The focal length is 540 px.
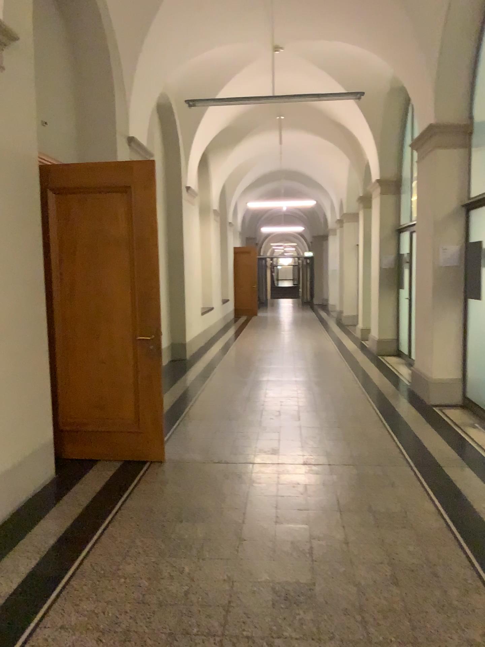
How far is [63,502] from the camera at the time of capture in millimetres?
3547

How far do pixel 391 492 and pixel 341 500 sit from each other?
0.38m

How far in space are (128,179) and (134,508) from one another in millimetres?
2386

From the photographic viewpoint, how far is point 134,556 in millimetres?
2877

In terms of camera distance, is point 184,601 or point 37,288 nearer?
point 184,601

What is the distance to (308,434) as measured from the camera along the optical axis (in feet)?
15.9

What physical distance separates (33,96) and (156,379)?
2.21 metres

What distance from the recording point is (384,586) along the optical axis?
258 cm

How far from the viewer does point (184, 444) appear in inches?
185

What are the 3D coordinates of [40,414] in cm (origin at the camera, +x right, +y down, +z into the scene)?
(-143, 65, 380)

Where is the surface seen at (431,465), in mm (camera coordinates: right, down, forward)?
(1441, 1096, 4117)

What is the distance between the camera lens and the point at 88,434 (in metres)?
4.38

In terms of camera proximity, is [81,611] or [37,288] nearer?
[81,611]

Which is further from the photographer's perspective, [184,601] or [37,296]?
[37,296]

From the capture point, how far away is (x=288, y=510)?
3.38 metres

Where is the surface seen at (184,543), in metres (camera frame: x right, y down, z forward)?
(-0.33, 1.23, 3.00)

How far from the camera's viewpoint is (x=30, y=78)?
3568 mm

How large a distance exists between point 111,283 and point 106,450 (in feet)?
4.43

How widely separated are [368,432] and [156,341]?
2086 mm

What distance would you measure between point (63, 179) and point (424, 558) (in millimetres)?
3625

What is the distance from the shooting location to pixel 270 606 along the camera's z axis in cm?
244
